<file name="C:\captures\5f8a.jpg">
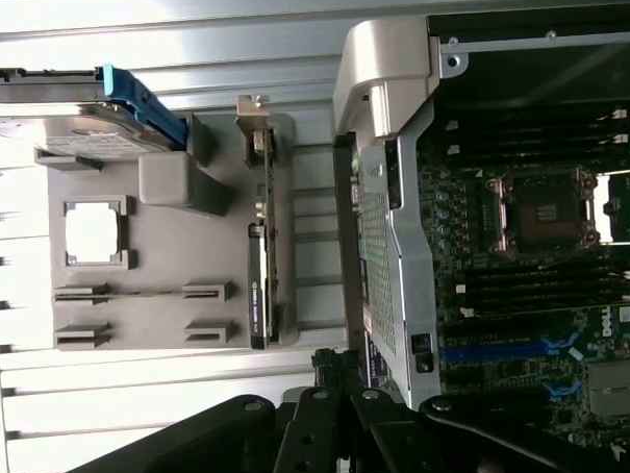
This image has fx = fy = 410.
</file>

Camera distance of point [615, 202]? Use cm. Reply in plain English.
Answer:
Roughly 35.8 cm.
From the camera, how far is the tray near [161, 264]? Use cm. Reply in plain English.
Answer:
Looks like 36.4 cm.
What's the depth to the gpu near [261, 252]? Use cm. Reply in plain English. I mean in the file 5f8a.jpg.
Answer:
Its depth is about 28.9 cm.
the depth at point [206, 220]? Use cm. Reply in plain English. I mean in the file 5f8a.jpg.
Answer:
It's about 36.4 cm away.
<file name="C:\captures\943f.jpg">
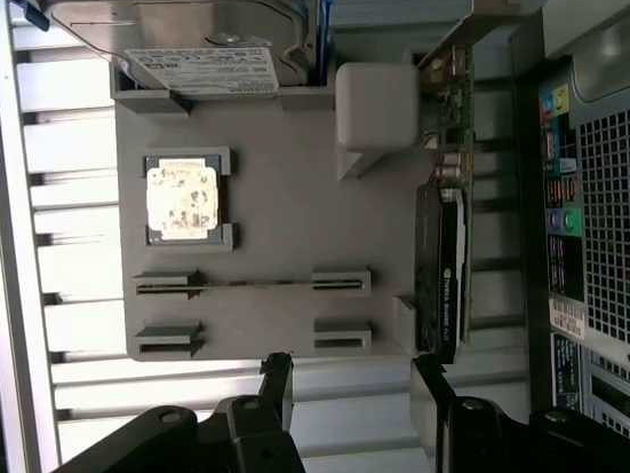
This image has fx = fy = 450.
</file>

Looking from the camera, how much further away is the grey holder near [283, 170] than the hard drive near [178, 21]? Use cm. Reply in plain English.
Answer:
12.7 cm more distance.
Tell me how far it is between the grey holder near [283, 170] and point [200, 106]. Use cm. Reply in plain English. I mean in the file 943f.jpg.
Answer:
Around 6.7 cm, point to point.
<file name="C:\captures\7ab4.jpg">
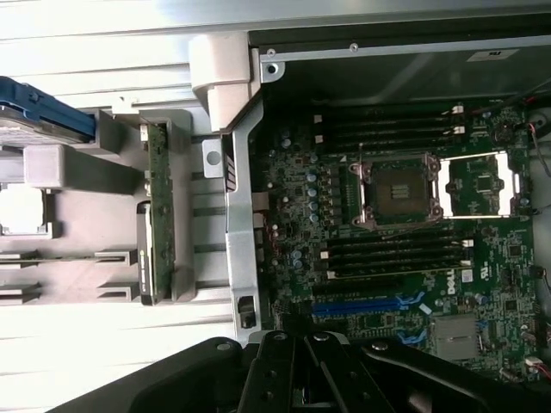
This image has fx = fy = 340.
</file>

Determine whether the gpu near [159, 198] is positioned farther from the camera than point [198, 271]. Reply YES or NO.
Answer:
NO
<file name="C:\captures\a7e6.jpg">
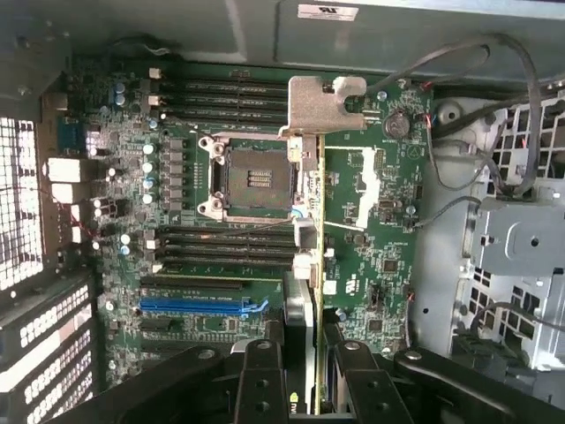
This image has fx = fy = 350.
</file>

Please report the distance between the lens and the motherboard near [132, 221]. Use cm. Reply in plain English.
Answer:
30.0 cm or so.
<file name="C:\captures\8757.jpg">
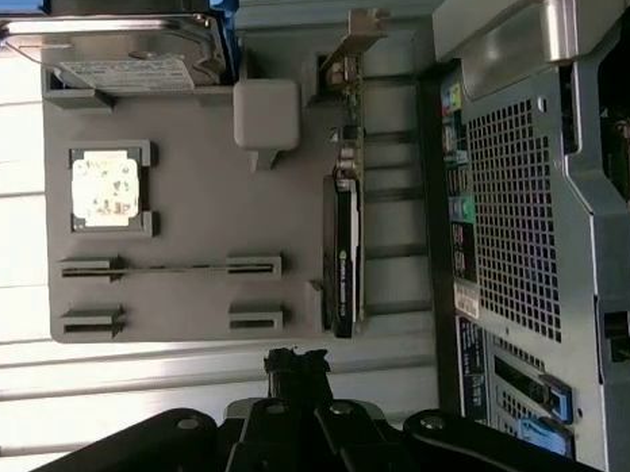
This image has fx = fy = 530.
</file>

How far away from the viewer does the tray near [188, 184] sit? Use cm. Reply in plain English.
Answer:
The camera is 35.7 cm from the tray near [188, 184].
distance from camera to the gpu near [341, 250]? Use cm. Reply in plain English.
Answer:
Looks like 29.6 cm.
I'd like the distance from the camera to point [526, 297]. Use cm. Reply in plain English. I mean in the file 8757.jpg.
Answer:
It's roughly 27.4 cm from the lens.
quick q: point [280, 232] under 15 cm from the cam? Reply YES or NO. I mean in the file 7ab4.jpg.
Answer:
NO
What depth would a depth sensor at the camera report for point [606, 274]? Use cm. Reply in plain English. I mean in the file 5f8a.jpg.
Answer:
35.4 cm.
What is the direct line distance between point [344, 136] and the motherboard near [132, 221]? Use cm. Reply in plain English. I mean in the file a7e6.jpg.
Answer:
Around 19.6 cm, point to point.
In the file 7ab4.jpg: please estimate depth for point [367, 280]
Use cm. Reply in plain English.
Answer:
It's 35.3 cm away.
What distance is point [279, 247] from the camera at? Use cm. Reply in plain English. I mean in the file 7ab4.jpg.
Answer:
Approximately 34.3 cm.
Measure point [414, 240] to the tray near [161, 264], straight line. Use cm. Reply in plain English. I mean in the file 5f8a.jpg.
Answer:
Roughly 24.4 cm.
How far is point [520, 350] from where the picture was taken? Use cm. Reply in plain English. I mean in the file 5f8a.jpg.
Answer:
Maybe 35.5 cm.
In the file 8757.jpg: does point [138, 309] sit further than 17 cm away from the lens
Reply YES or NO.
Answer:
YES
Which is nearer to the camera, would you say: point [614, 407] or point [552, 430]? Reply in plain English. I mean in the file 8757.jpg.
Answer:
Point [614, 407] is nearer.
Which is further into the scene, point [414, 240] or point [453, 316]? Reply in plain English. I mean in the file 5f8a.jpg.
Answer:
Farther: point [453, 316]
